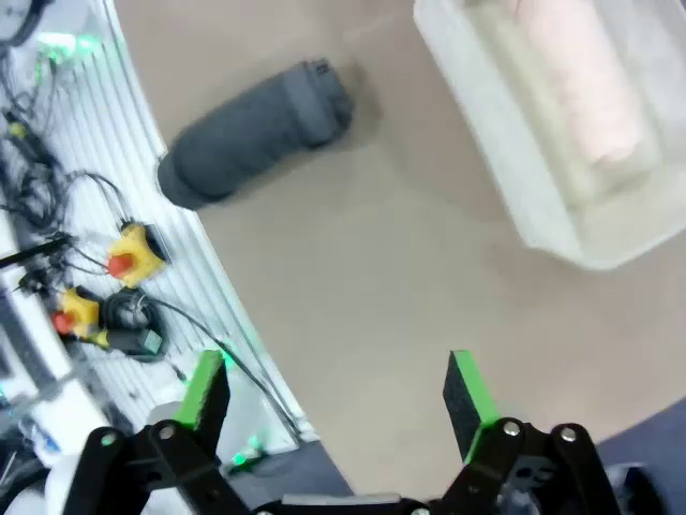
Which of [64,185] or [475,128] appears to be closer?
[475,128]

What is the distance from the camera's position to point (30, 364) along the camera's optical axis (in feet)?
2.375

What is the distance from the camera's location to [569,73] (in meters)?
0.310

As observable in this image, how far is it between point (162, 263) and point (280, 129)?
0.384m

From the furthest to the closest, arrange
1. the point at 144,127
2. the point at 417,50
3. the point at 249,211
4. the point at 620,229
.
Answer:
1. the point at 144,127
2. the point at 249,211
3. the point at 417,50
4. the point at 620,229

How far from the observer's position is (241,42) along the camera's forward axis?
0.365 m

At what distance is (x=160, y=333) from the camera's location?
2.124 feet

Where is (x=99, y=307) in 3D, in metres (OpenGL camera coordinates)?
(-0.487, -0.084, -0.668)

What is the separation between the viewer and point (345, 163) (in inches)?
15.07

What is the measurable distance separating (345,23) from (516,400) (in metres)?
0.458

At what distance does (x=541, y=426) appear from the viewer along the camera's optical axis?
0.415 meters

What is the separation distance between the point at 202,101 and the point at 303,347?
0.306 metres

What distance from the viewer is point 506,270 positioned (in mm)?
379

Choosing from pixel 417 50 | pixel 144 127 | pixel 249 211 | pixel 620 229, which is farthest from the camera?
pixel 144 127

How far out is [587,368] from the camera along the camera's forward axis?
15.17 inches

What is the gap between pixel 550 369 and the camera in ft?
1.296

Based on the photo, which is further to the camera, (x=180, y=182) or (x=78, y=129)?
(x=78, y=129)

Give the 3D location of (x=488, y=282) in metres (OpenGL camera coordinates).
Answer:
(0.150, -0.018, -0.386)

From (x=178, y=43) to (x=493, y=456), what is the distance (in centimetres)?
48.3

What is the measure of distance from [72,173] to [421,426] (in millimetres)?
744

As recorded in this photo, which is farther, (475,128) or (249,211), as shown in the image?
(249,211)

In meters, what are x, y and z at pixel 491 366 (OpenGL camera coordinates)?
(0.166, -0.114, -0.408)

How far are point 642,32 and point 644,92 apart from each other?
66mm
